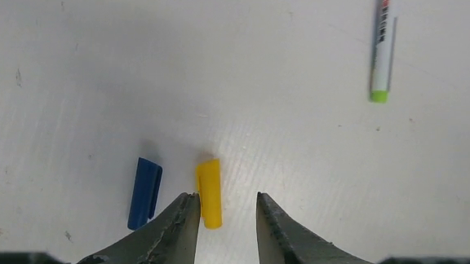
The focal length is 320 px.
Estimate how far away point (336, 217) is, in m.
0.219
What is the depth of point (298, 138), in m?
0.206
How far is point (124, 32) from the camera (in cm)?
17.6
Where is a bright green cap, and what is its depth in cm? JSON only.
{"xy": [379, 96], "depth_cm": 20.7}
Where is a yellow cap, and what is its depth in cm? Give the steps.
Pixel: (208, 170)
Opposite edges: (207, 162), (210, 228)
Size in pixels = sqrt((210 - 207)^2 + (228 - 162)^2) = 66 px
True size ≈ 4.1 cm
Depth = focal length * true size / size in pixels = 320 * 4.1 / 66 = 19.9 cm
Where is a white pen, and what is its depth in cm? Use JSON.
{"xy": [387, 6], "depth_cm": 19.9}
